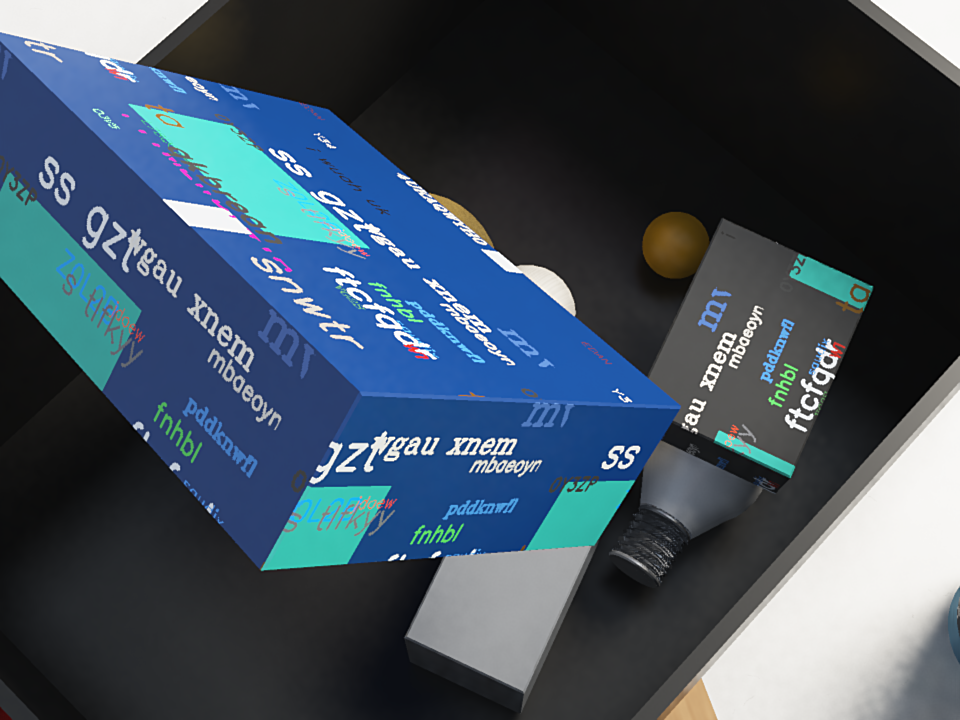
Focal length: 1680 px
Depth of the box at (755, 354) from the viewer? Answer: 26.6in
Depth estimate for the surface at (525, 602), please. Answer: 26.3in
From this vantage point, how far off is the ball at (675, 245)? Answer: 29.6in
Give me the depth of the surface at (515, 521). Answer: 20.8in
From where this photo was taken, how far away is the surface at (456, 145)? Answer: 31.5in
